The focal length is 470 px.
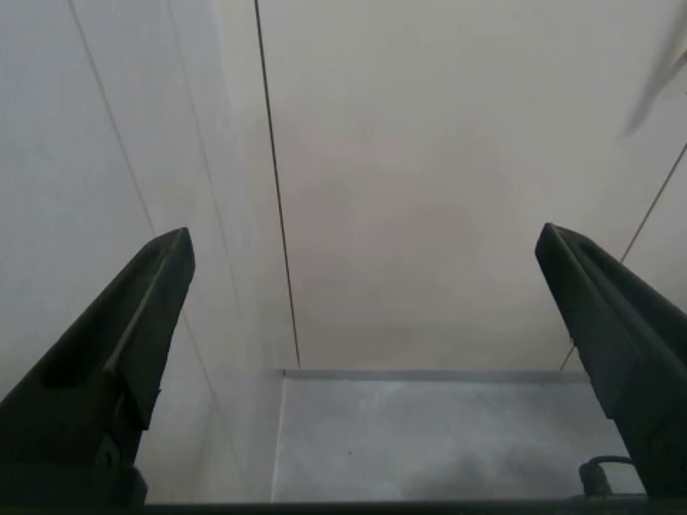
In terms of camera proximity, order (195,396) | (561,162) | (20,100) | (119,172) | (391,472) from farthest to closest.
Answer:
(391,472), (561,162), (195,396), (119,172), (20,100)

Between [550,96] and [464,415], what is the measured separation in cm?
54.5

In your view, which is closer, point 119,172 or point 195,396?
point 119,172

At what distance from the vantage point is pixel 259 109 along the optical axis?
424 mm

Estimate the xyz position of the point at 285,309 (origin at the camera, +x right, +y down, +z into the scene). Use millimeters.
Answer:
(-78, 70, 626)

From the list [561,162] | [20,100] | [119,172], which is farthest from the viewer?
[561,162]

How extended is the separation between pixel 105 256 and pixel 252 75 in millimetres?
258

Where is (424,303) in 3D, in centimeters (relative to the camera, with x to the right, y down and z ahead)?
(10.5, 6.1, 61.6)

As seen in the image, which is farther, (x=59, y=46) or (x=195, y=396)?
(x=195, y=396)

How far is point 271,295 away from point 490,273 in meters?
0.276

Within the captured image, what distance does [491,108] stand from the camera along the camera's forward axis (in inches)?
16.72

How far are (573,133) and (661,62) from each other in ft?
0.276

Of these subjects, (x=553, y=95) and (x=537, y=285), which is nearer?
(x=553, y=95)

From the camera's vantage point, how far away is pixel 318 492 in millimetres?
707

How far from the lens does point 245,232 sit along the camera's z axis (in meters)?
0.479

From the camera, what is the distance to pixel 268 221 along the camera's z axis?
518 millimetres

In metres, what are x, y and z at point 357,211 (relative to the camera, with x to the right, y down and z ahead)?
(0.014, -0.050, 0.508)

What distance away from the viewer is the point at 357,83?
0.409 m

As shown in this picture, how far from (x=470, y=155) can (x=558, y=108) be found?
86mm

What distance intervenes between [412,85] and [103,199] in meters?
0.297

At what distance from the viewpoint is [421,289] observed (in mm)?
596

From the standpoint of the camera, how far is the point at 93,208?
0.189 m

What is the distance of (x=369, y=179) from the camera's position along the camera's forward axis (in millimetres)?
479
